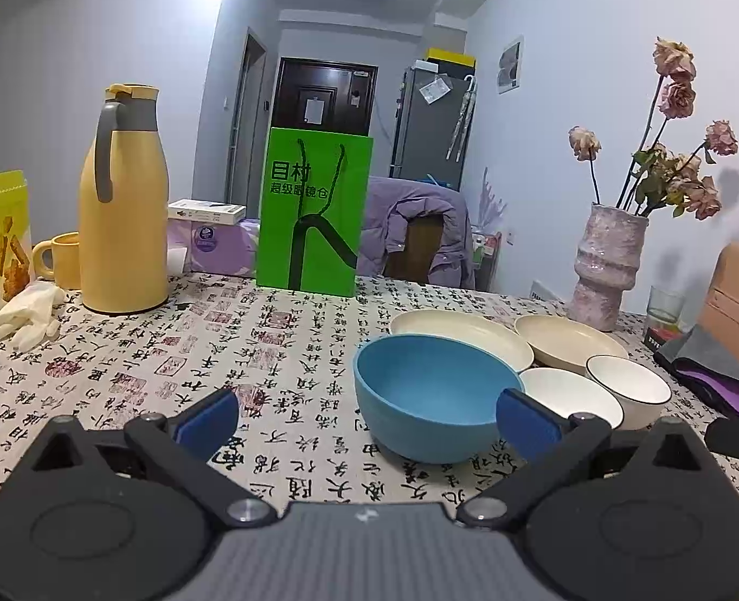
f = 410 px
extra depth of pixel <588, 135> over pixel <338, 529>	23.7 in
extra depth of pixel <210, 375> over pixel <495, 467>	2.9 in
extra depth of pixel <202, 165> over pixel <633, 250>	82.8 in
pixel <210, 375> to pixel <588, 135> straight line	29.9 in
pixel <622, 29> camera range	40.9 in
